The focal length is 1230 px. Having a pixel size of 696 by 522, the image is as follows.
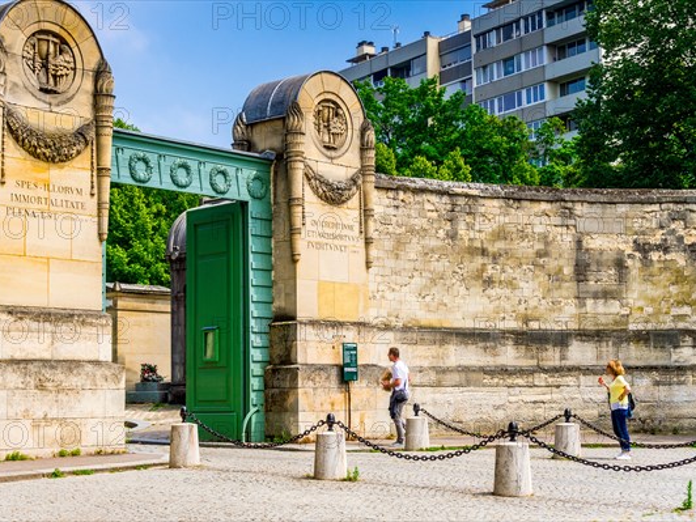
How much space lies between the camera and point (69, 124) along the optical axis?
682 inches

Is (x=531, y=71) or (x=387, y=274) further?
(x=531, y=71)

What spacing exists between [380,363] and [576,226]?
5175 mm

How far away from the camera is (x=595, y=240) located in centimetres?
2391

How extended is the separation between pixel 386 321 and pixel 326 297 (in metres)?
1.69

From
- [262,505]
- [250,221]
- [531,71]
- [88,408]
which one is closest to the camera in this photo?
[262,505]

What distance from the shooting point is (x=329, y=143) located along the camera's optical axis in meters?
21.1

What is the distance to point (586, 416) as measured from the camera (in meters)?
23.2

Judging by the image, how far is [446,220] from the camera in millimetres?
22856

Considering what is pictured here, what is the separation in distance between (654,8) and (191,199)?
20.5 m

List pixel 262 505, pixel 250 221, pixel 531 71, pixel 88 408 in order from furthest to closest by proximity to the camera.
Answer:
pixel 531 71 > pixel 250 221 > pixel 88 408 > pixel 262 505

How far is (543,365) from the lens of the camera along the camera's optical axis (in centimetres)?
2331

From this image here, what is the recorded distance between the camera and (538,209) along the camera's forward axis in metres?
23.7

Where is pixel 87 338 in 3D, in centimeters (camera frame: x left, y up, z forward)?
(361, -107, 1698)

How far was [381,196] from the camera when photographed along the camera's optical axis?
22.1m

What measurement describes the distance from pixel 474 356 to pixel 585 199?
12.8 feet

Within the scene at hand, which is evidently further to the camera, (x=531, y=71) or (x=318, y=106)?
(x=531, y=71)

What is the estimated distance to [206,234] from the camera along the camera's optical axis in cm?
2131

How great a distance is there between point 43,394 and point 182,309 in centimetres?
1432

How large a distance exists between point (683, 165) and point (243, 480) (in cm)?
2150

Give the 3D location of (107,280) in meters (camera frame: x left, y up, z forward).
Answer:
(8.70, -0.71, 44.45)

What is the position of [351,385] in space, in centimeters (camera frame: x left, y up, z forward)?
(-5, -208, 2058)

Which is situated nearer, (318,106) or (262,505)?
(262,505)
